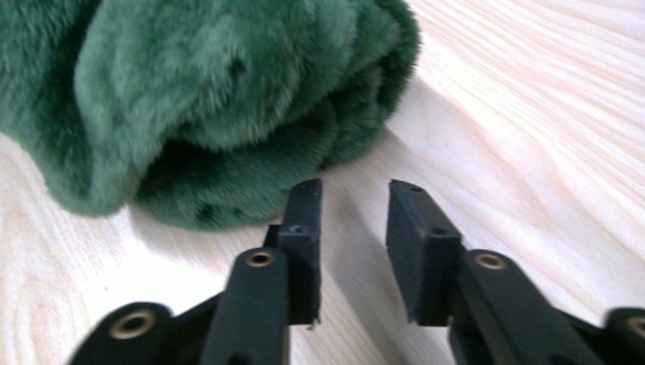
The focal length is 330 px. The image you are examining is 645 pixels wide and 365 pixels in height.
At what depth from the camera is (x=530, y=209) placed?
0.399ft

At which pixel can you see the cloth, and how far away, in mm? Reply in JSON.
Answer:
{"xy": [206, 114], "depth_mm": 90}

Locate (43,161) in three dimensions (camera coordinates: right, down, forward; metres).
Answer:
(-0.087, -0.006, 0.103)

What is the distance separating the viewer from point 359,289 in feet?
0.377

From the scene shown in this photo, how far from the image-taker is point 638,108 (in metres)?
0.137

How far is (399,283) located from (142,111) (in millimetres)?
83

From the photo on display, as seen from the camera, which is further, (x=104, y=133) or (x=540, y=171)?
(x=540, y=171)

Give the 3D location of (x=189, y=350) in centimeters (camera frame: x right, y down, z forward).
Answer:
(-2.4, 3.1, 6.1)

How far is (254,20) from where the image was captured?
8.1 centimetres

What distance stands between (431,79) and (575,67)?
0.065 metres

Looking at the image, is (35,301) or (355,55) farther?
(35,301)

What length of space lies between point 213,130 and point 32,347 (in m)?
0.107

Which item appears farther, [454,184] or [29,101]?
[454,184]

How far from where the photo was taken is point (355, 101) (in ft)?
0.408

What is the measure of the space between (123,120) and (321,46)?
0.194ft

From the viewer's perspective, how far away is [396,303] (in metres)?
0.112

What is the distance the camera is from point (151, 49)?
8.5 cm

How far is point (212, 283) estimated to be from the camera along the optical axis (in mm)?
122
